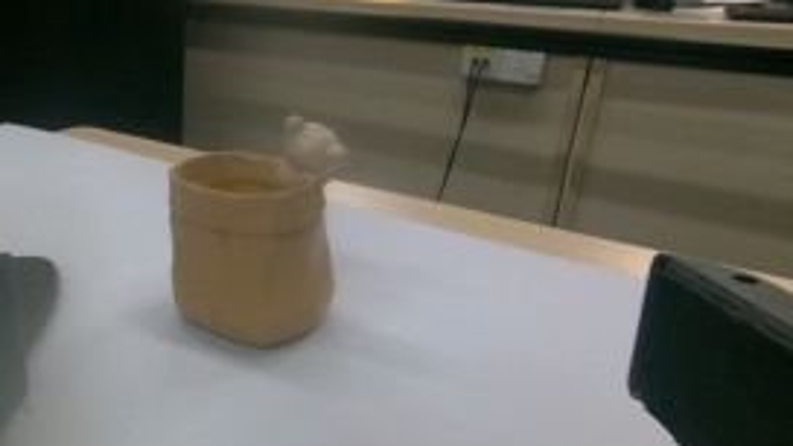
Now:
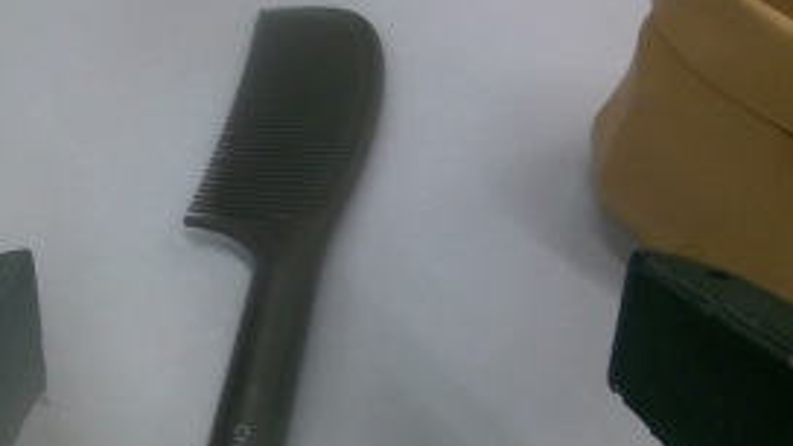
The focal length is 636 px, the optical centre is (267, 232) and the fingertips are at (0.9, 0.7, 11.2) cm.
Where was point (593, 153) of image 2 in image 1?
[174, 292]
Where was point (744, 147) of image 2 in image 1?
[212, 246]
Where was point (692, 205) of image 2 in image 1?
[208, 286]
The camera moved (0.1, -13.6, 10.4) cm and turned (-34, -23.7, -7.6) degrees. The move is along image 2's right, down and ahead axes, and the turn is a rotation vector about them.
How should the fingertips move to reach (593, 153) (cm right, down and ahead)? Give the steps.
Match in image 1: (174, 292)
Lens distortion: small
Without the rotation = (174, 292) rotated by (34, 23.7, 7.6) degrees = (477, -120)
Parallax in y = -120 - 153 = -273 px
Pixels from centre = -120 - 232 = -352 px
Depth = (focal length * move down - pixels from centre * move ahead) / parallax = (636 * (-13.6) - (-352) * 10.4) / (-273) = (-8649.6 - (-3660.8)) / (-273) = -4988.8 / (-273) = 18.3 cm
Right of the camera = (x - centre x) * depth / focal length = (593 - 267) * 18.3 / 636 = 9.4 cm
Down from the camera = (y - centre y) * depth / focal length = (153 - 232) * 18.3 / 636 = -2.3 cm
From the fingertips = (right, down, depth) - fingertips = (9.4, -2.3, 18.3) - (0.9, 0.7, 11.2) = (8.5, -3.0, 7.1) cm
Between the fingers? no
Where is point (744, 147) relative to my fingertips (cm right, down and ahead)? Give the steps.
Match in image 1: (212, 246)
Lens distortion: small
Without the rotation = (212, 246) rotated by (34, 23.7, 7.6) degrees = (537, -184)
Parallax in y = -184 - 147 = -331 px
Pixels from centre = -184 - 232 = -416 px
Depth = (focal length * move down - pixels from centre * move ahead) / parallax = (636 * (-13.6) - (-416) * 10.4) / (-331) = (-8649.6 - (-4326.4)) / (-331) = -4323.2 / (-331) = 13.1 cm
Right of the camera ~ 10.0 cm
Down from the camera ~ -1.8 cm
From the fingertips = (right, down, depth) - fingertips = (10.0, -1.8, 13.1) - (0.9, 0.7, 11.2) = (9.1, -2.5, 1.9) cm
Between the fingers? no
